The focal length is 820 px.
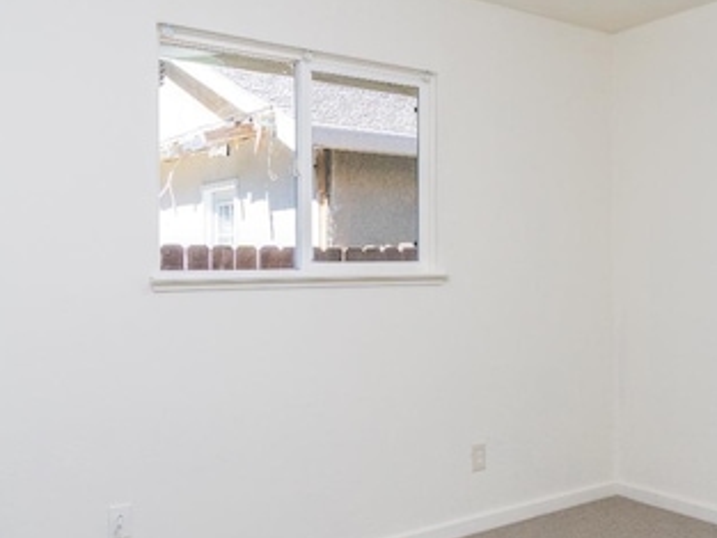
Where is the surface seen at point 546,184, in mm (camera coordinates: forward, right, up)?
(3795, 882, 396)

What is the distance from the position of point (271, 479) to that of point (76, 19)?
1.66 meters

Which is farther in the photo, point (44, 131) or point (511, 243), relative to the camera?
point (511, 243)

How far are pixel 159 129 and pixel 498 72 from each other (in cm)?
154

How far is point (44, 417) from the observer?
266cm

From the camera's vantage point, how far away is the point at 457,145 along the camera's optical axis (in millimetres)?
3518

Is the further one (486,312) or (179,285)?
(486,312)

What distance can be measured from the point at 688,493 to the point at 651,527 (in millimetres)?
315

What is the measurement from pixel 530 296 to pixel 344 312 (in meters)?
0.99

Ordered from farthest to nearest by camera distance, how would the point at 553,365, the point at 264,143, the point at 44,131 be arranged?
1. the point at 553,365
2. the point at 264,143
3. the point at 44,131

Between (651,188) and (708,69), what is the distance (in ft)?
1.97

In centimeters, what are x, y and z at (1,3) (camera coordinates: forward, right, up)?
(263, -103, 77)

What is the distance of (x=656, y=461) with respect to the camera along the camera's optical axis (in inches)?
150

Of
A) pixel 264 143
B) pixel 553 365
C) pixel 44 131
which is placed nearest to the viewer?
pixel 44 131

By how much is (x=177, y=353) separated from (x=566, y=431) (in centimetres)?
194

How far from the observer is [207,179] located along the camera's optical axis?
306 cm

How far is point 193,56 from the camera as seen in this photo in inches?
119

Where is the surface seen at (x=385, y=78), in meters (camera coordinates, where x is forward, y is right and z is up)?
(3.39, 0.12, 0.77)

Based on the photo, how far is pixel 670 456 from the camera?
3732mm

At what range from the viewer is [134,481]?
280 cm

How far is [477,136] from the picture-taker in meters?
3.58

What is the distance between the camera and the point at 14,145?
2646mm

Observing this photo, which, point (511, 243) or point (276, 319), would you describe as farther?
point (511, 243)
